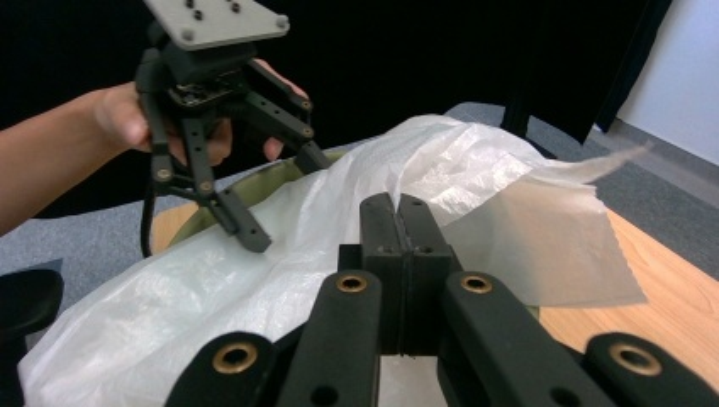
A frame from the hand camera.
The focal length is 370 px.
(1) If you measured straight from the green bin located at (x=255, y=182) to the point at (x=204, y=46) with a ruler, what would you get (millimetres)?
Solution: 121 millimetres.
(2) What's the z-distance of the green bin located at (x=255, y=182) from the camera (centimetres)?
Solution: 27.8 centimetres.
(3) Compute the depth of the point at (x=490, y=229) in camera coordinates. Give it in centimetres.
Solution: 15.2 centimetres.
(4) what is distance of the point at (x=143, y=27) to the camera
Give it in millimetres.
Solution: 962 millimetres.
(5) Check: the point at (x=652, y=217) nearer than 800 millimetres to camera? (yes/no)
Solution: No.
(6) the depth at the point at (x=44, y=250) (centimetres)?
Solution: 140.9 centimetres.
